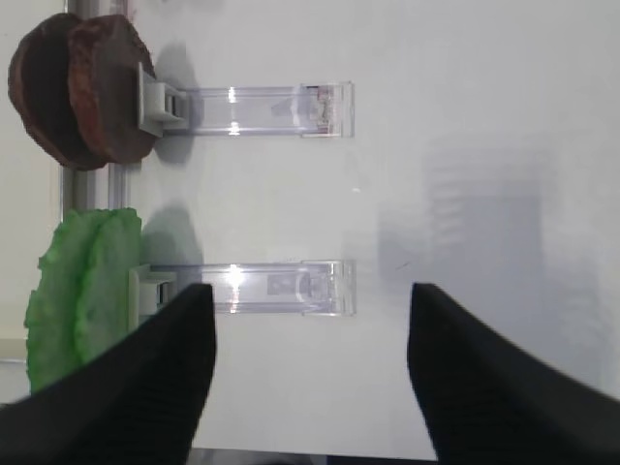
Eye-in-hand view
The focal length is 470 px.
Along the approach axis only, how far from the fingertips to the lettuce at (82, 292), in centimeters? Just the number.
10.8
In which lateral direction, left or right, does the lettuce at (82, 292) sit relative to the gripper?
left
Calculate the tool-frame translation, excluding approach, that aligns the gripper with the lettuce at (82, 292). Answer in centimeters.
11.6 left and 5.7 down
